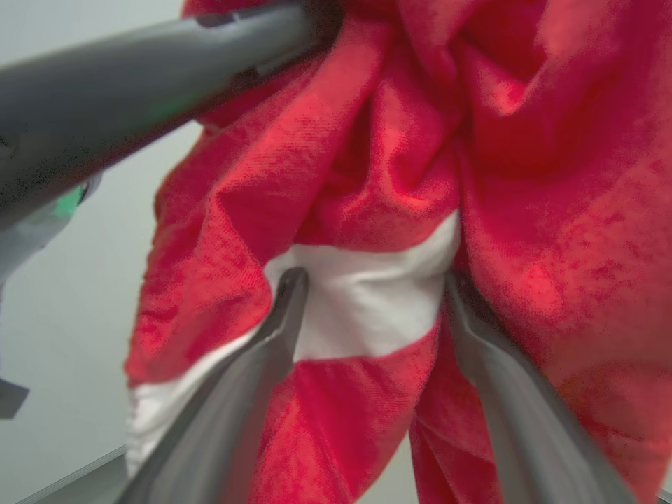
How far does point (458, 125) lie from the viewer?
0.08 m

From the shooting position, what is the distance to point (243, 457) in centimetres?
6.8

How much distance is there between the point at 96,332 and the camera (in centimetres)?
52.2

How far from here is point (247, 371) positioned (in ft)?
0.25

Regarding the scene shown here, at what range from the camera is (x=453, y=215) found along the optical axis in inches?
3.51

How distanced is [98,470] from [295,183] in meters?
0.74

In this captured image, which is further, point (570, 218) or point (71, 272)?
point (71, 272)

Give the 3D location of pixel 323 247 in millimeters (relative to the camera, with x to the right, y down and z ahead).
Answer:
(-3, -1, 98)

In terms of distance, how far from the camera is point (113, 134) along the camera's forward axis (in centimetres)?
7.2

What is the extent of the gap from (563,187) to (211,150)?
0.08 m

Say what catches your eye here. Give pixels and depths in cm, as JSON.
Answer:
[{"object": "clothing", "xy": [364, 308], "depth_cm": 9.7}]

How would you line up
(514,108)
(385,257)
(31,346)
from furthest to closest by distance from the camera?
1. (31,346)
2. (385,257)
3. (514,108)

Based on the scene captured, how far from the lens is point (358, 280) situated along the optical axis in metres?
0.10

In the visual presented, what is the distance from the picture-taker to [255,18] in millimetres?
75

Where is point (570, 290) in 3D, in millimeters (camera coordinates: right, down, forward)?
(50, 8, 69)

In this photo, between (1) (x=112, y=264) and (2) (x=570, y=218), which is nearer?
(2) (x=570, y=218)

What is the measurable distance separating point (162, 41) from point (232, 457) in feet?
0.27

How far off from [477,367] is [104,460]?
2.377 ft
